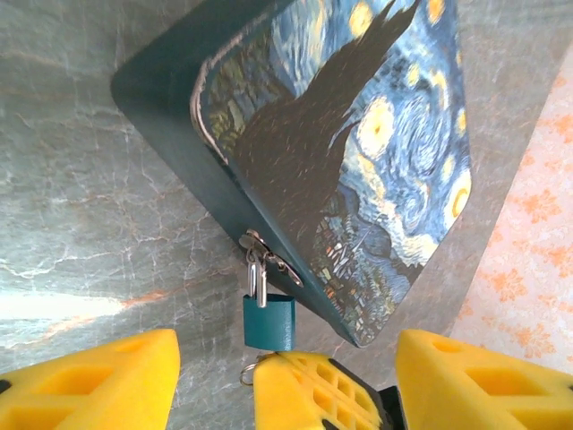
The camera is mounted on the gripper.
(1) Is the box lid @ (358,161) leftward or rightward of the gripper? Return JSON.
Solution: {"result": "right"}
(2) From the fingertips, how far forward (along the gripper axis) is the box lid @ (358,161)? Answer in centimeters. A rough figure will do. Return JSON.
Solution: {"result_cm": 6}
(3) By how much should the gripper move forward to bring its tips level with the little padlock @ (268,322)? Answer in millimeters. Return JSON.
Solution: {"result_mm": 54}
